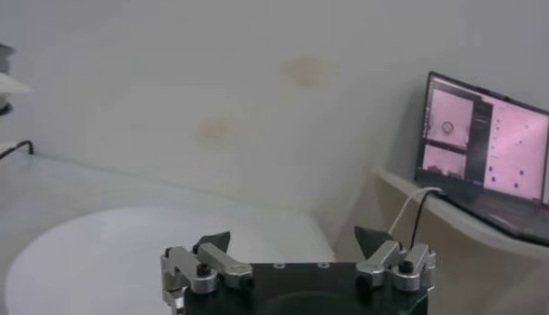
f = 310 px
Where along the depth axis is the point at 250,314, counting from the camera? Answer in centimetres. approximately 12.6 cm
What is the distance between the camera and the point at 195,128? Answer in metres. approximately 0.682 m
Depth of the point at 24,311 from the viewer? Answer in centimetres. approximately 25.8 cm
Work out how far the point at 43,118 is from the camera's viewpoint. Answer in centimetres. approximately 64.0 cm
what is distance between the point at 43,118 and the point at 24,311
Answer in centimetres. approximately 51.2 cm
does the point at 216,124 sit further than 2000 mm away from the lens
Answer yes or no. no
